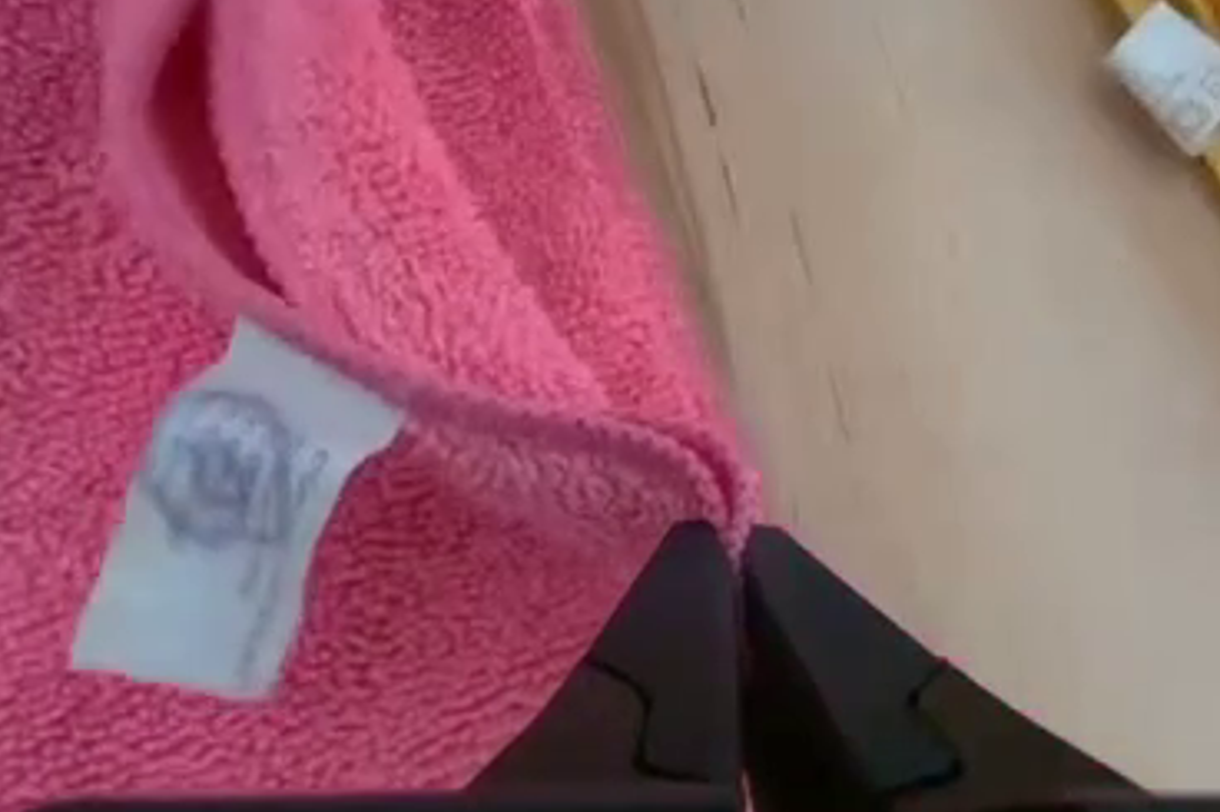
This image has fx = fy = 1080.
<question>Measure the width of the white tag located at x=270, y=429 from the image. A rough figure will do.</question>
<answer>2 centimeters.</answer>
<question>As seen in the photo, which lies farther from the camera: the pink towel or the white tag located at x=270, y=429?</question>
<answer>The pink towel.</answer>
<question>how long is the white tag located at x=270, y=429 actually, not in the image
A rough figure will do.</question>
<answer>4 centimeters.</answer>
